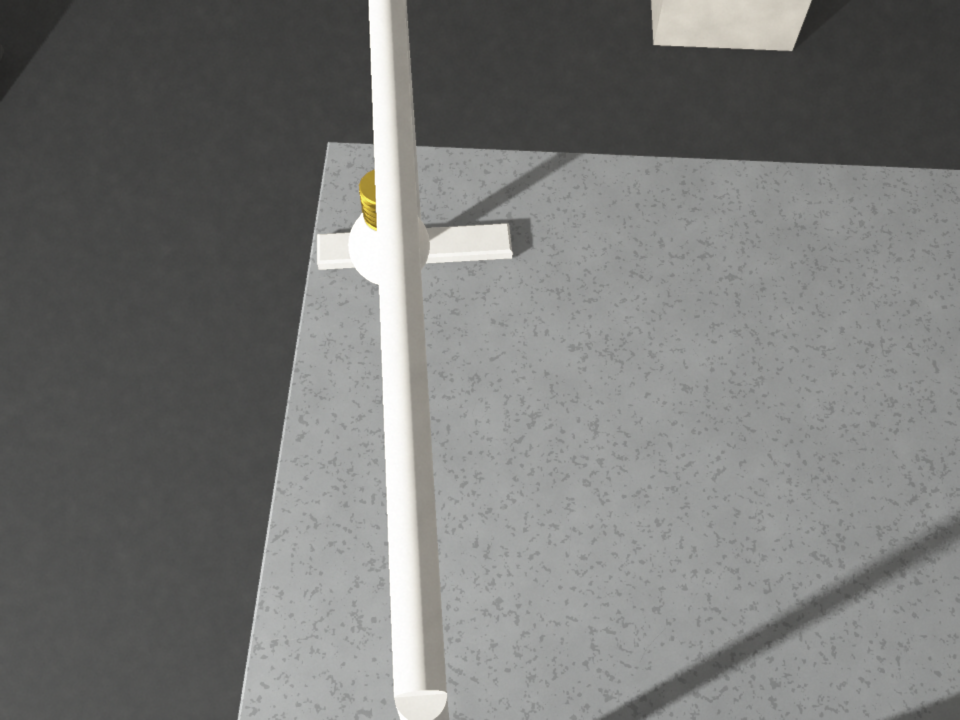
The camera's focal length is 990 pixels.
i need the depth for the spot at pixel 578,277
[a] 818 millimeters
[b] 518 millimeters
[c] 1291 millimeters
[d] 328 millimeters
a
i need the depth for the spot at pixel 454,233
[a] 1632 millimeters
[b] 823 millimeters
b
i need the depth for the spot at pixel 956,339
[a] 793 millimeters
[b] 376 millimeters
a
